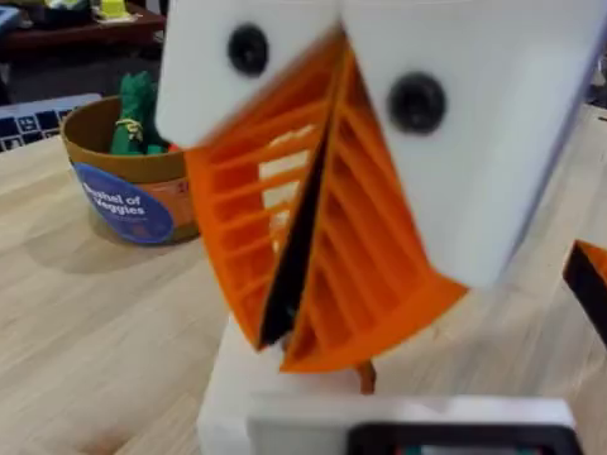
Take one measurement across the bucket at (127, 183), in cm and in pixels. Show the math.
True size: about 15.4 cm
Edge pixels: (102, 99), (162, 243)
Apparent size = sqrt((162 - 102)^2 + (243 - 99)^2) = 156 px
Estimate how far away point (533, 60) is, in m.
0.084
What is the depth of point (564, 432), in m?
0.081
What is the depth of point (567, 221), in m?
0.535
